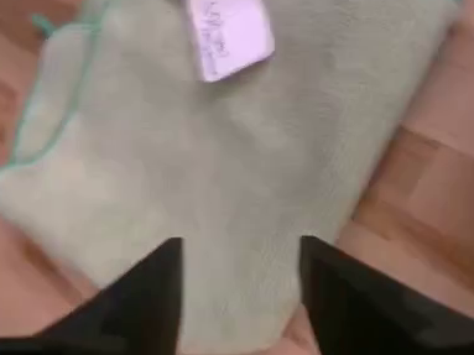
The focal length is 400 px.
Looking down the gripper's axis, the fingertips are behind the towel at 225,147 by 104 millimeters.
